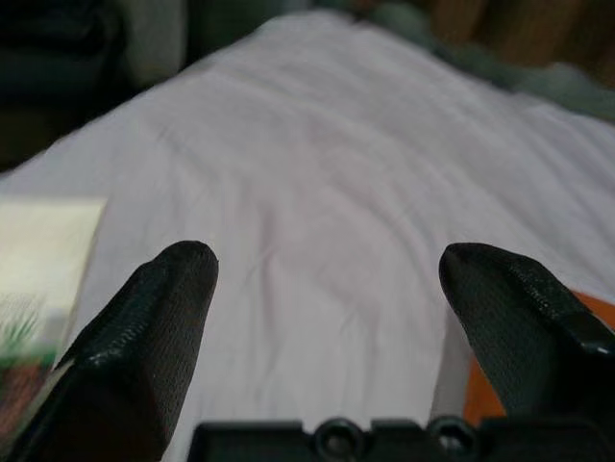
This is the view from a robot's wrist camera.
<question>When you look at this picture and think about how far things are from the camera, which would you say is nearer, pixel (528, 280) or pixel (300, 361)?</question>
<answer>pixel (528, 280)</answer>
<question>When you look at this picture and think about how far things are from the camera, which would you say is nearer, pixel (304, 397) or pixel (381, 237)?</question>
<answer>pixel (304, 397)</answer>
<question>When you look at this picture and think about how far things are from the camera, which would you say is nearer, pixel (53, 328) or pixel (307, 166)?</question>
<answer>pixel (53, 328)</answer>
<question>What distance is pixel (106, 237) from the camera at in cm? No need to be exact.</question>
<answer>42 cm</answer>
